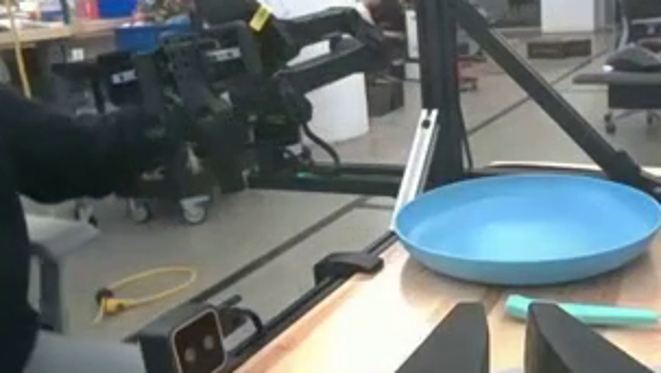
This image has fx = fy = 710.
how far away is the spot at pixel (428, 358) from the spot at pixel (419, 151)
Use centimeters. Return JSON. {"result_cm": 71.0}
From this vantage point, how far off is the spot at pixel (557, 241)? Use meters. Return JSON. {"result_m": 0.642}
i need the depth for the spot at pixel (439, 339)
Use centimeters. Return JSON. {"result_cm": 8.9}
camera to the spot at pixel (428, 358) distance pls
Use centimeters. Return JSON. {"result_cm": 8.1}
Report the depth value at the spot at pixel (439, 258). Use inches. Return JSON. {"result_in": 23.0}
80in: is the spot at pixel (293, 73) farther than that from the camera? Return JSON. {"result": false}
